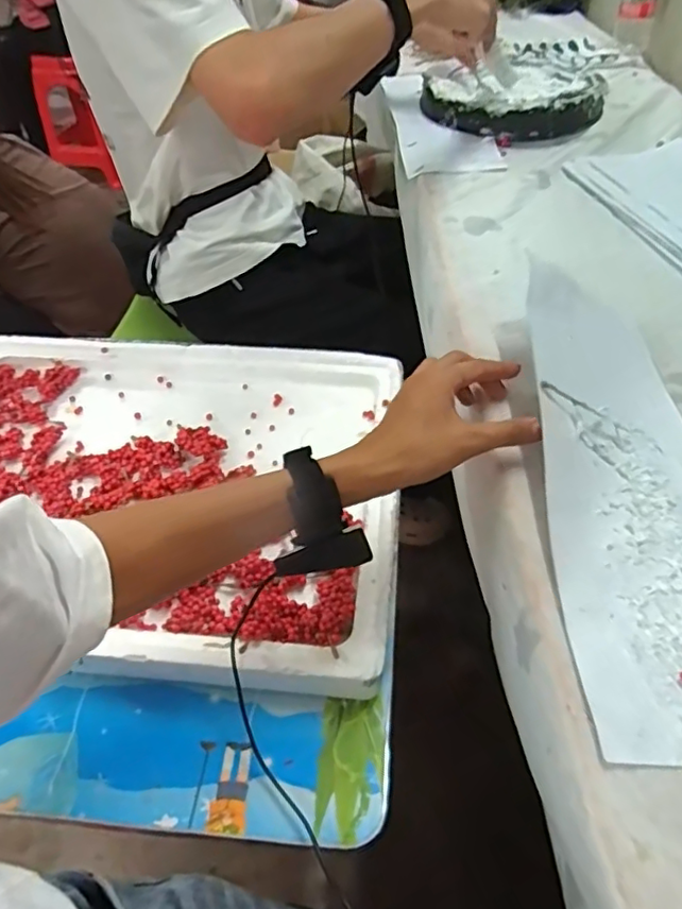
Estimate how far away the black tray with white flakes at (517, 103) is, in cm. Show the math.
Edges: (422, 89), (604, 96)
Physical size ≈ 28.9 cm
Size in the image = √((604 - 422)² + (96 - 89)²) = 182 px
Focal length ≈ 600 px
Depth = focal length · physical size / size in the image = 600 · 28.9 / 182 = 95.3 cm
